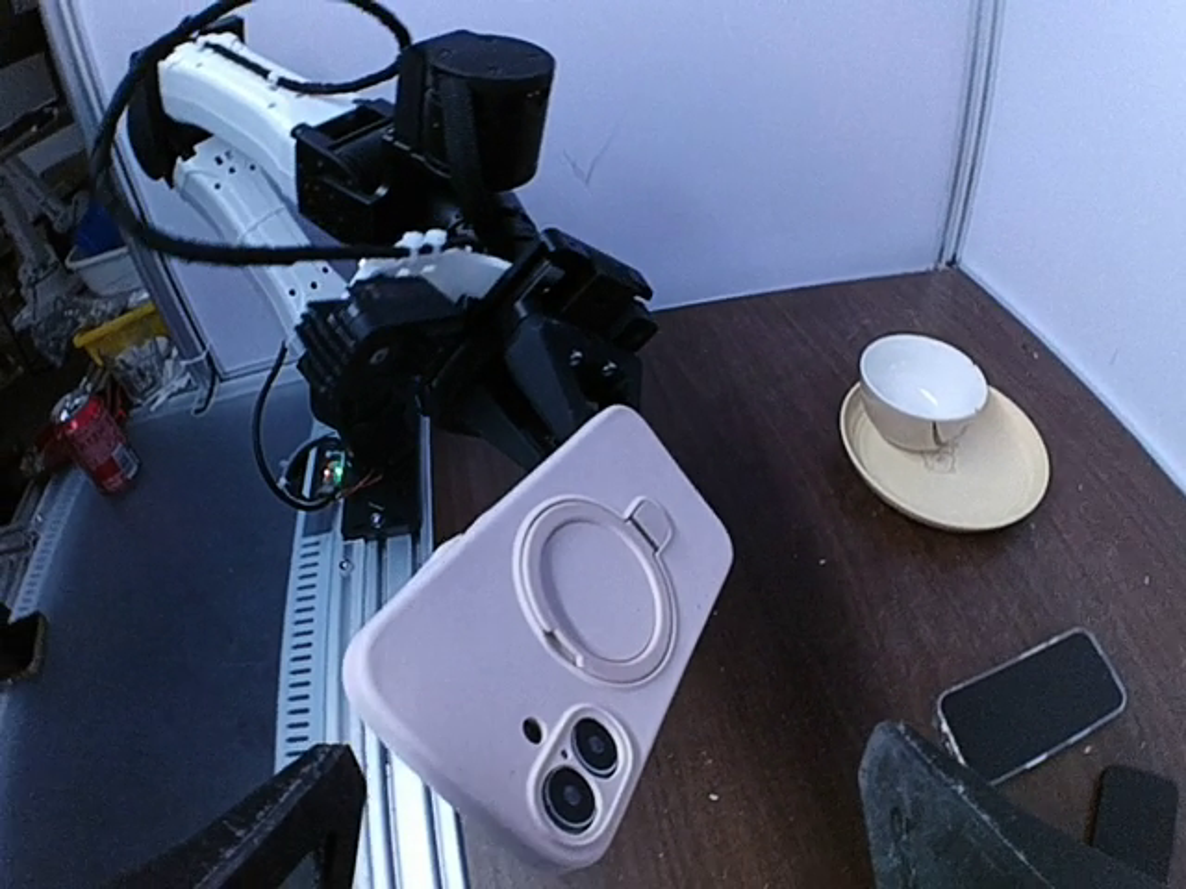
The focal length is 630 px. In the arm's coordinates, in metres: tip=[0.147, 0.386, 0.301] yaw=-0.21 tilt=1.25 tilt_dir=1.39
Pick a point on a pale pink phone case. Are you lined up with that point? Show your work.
Pale pink phone case: at (556, 630)
Where the gripper would land if it went straight down: below the picture
Offset right in the picture ~ -0.017 m
Offset up in the picture ~ 0.052 m
Picture right, in the arm's axes = (cos(yaw), sin(yaw)) = (cos(-0.21), sin(-0.21)) = (0.978, -0.208)
Picture up, in the arm's axes = (-sin(yaw), cos(yaw)) = (0.208, 0.978)
Move = offset right * picture right + offset up * picture up = -0.017 * (0.978, -0.208) + 0.052 * (0.208, 0.978) = (-0.006, 0.054) m
Goal = tip + move = (0.147, 0.386) + (-0.006, 0.054) = (0.141, 0.440) m
Length of the move = sqrt((-0.006)**2 + 0.054**2) = 0.054 m
Lined up (within 0.02 m)? 0.054 >= 0.02, so no
